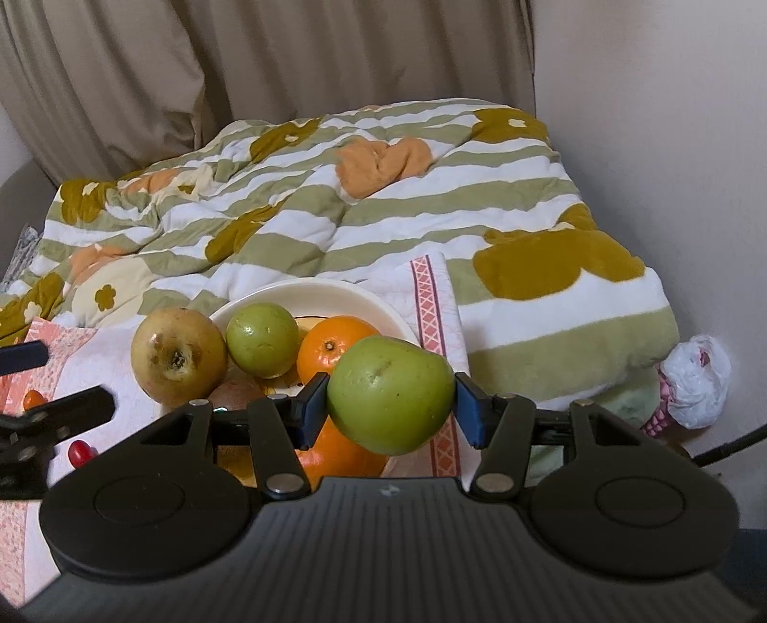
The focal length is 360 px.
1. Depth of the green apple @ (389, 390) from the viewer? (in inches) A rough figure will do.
I'd say 4 in.
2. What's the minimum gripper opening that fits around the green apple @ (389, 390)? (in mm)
It measures about 42 mm.
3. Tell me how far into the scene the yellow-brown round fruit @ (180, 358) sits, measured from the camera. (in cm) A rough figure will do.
The depth is 19 cm.
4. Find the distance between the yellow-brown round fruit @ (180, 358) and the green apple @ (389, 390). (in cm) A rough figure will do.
Around 15 cm, point to point.
